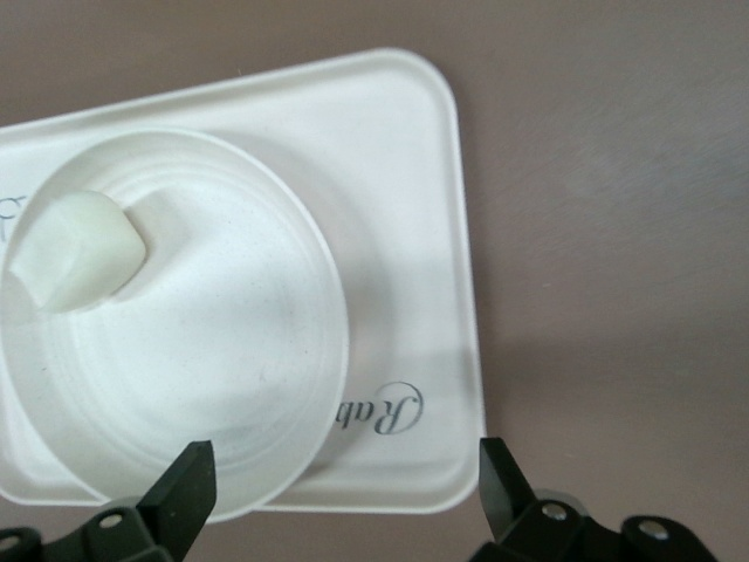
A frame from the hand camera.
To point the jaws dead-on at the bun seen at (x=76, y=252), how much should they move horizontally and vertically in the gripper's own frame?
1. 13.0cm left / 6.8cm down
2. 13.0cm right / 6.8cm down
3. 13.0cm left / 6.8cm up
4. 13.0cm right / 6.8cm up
3
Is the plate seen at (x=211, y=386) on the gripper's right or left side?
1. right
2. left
2
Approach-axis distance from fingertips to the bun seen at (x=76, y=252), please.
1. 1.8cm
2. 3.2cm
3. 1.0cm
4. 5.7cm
4
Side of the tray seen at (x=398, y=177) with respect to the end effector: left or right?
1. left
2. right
2
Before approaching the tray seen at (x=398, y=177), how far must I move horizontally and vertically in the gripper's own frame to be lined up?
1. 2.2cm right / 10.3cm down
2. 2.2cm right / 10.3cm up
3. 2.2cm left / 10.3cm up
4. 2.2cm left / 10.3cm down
2
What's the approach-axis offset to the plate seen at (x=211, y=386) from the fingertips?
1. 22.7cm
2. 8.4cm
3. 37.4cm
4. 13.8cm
2
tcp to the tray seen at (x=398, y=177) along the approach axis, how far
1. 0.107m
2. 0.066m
2
